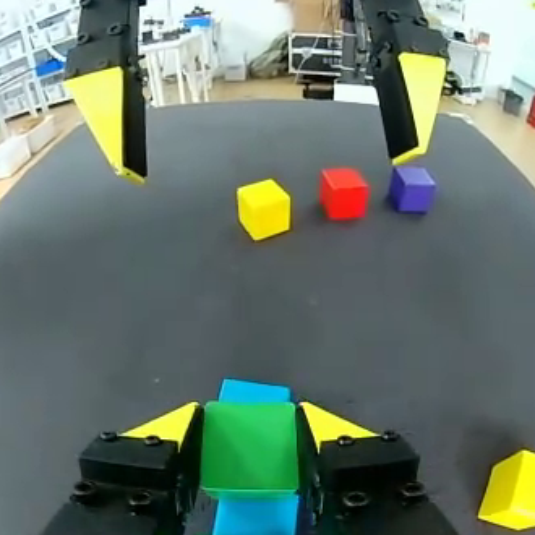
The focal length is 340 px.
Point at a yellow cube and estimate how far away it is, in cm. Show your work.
Pixel: (263, 205)
Opposite edges: (257, 183), (271, 235)
Span in pixels = √((271 − 257)² + (235 − 183)²) = 54 px
Physical span ≈ 4.0 cm
Depth = focal length × physical span / span in pixels = 340 × 4.0 / 54 = 25.2 cm
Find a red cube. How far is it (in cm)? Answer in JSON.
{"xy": [342, 188], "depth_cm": 25.3}
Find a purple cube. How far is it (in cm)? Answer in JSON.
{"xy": [410, 190], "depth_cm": 26.2}
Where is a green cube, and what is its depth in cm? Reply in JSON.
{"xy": [248, 445], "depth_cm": 9.5}
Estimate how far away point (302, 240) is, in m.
0.254
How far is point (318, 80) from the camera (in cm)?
299.3
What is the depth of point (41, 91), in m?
3.251
